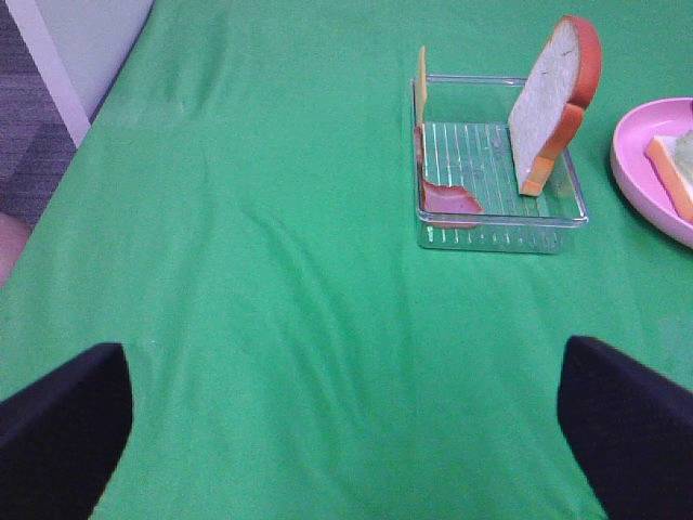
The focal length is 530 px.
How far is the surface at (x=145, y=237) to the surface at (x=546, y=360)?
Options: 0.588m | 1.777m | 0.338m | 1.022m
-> 0.338m
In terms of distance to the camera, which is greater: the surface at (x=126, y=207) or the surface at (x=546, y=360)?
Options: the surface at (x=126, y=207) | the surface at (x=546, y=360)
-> the surface at (x=126, y=207)
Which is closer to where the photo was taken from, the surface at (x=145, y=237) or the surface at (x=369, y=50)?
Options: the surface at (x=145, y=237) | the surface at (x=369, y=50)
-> the surface at (x=145, y=237)
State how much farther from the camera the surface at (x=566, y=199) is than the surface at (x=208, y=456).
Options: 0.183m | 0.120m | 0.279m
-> 0.120m
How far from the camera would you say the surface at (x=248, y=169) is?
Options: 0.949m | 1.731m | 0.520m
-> 0.520m
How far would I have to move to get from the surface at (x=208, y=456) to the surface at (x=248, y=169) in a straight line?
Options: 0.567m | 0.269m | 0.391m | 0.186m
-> 0.269m
